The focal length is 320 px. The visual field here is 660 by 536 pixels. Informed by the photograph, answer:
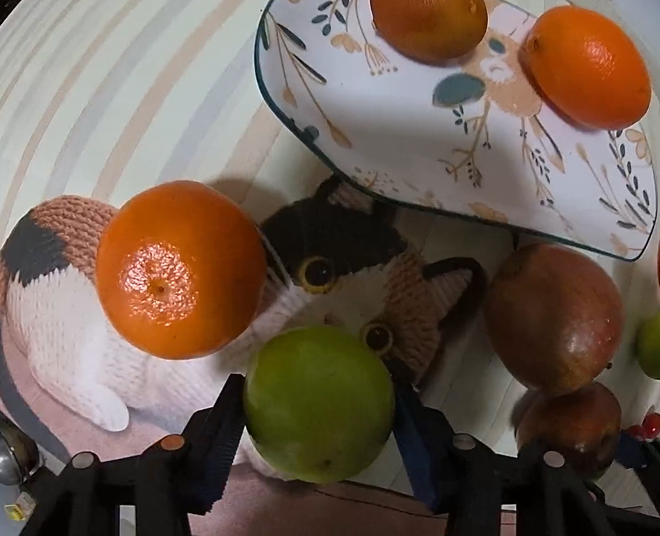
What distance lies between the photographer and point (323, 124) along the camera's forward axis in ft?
0.396

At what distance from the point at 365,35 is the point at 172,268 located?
14.8cm

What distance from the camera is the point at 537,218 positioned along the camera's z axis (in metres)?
0.132

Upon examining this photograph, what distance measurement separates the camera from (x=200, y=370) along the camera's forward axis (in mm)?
131

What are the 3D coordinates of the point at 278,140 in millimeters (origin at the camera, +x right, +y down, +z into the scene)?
(-23, -59, 138)

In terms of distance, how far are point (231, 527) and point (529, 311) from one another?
0.611 ft

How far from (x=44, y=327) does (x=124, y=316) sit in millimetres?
98

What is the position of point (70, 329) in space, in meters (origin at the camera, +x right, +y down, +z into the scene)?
(-0.135, 0.029, 0.123)

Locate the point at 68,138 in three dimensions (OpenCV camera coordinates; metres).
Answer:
(-0.146, -0.079, 0.125)

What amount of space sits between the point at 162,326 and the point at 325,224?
80mm

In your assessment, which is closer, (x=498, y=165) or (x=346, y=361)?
(x=346, y=361)

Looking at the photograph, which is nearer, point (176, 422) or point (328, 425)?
point (328, 425)

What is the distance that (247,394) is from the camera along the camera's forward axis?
3.74 inches

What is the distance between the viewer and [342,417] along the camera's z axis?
3.35 inches

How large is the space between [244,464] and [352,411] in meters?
0.085

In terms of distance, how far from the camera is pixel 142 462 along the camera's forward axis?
58 mm

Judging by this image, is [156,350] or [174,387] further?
[174,387]

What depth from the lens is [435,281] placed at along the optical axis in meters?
0.144

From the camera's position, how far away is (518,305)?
0.360 feet

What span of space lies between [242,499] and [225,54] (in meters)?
0.236

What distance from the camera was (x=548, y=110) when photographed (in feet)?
0.489

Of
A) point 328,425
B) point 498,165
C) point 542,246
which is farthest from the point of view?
point 498,165

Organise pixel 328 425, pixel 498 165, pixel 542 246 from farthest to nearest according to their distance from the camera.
pixel 498 165 → pixel 542 246 → pixel 328 425
